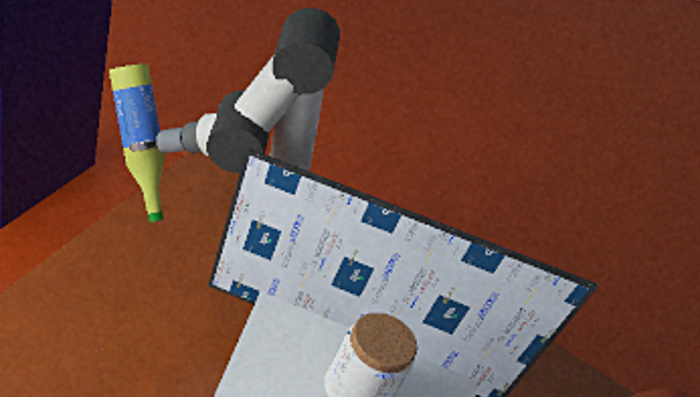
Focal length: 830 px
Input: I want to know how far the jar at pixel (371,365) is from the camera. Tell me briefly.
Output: About 3.1 feet.
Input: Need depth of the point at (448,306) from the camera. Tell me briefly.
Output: I'd say 4.8 feet.
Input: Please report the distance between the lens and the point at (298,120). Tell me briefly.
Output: Its depth is about 4.8 feet.
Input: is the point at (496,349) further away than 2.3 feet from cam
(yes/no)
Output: Yes
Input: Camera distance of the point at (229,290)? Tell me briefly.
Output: Around 5.2 feet.
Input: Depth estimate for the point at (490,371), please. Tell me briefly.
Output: That's 5.0 feet.
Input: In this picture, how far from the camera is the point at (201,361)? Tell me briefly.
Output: Its depth is about 5.3 feet.
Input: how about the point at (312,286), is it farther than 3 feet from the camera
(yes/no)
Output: Yes
